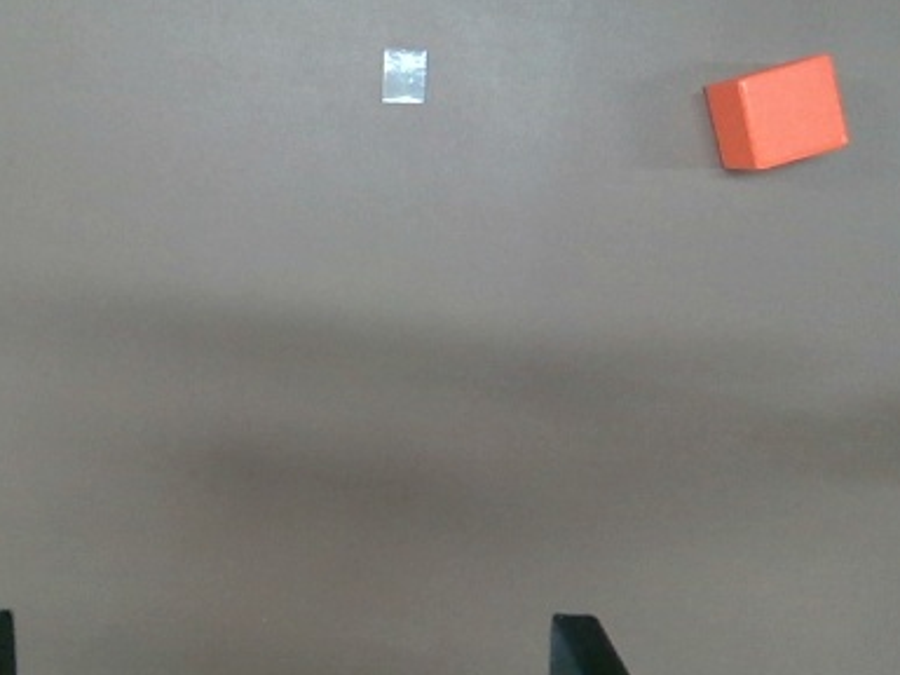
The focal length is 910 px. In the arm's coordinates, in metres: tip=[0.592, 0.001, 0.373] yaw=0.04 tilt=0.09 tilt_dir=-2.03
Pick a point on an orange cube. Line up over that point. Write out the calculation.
Orange cube: pixel (781, 116)
Spot straight below the gripper: (352, 289)
Error right in the picture ≈ 0.228 m
Error up in the picture ≈ 0.096 m
Picture right, in the arm's axes = (cos(yaw), sin(yaw)) = (cos(0.04), sin(0.04)) = (0.999, 0.040)
Picture up, in the arm's axes = (-sin(yaw), cos(yaw)) = (-0.040, 0.999)
Move = error right · picture right + error up · picture up = 0.228 · (0.999, 0.040) + 0.096 · (-0.040, 0.999) = (0.224, 0.105) m
Goal = tip + move = (0.592, 0.001) + (0.224, 0.105) = (0.816, 0.106) m
Length of the move = √(0.224² + 0.105²) = 0.247 m
Already lined up (within 0.02 m)? 0.247 ≥ 0.02, so no
